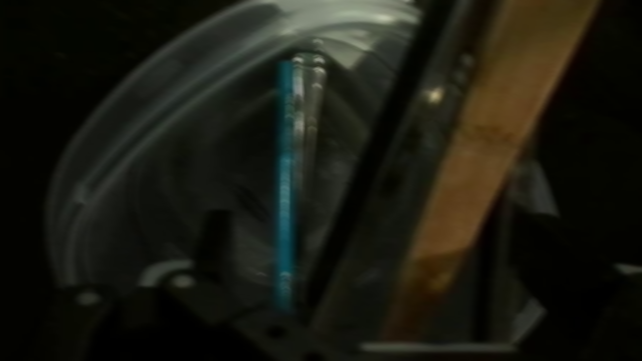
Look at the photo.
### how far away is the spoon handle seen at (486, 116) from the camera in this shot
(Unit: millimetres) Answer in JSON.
{"answer_mm": 139}

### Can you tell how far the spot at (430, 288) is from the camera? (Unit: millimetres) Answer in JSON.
{"answer_mm": 163}

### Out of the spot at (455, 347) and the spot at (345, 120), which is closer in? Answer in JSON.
{"answer": "spot at (455, 347)"}

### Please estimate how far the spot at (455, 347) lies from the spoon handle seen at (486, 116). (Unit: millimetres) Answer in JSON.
{"answer_mm": 63}

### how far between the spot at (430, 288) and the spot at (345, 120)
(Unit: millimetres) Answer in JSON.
{"answer_mm": 105}

